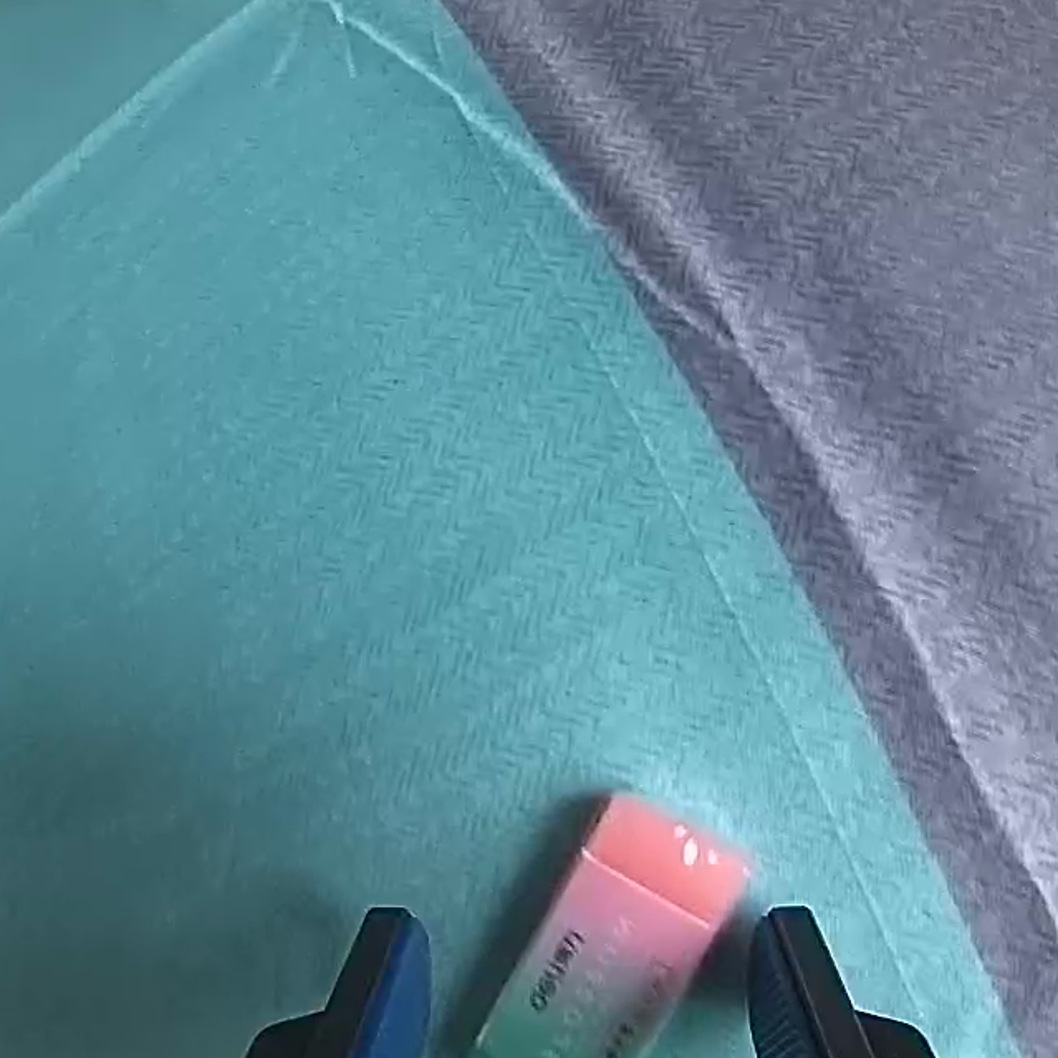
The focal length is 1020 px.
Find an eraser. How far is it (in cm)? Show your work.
Location: (611, 974)
Endpoints: (540, 918), (686, 996)
Apparent size = sqrt((686 - 540)^2 + (996 - 918)^2) = 166 px
True size ≈ 2.1 cm
Depth = focal length * true size / apparent size = 1020 * 2.1 / 166 = 12.9 cm
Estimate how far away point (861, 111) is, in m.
0.13
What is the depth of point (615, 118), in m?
0.14
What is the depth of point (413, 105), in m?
0.15
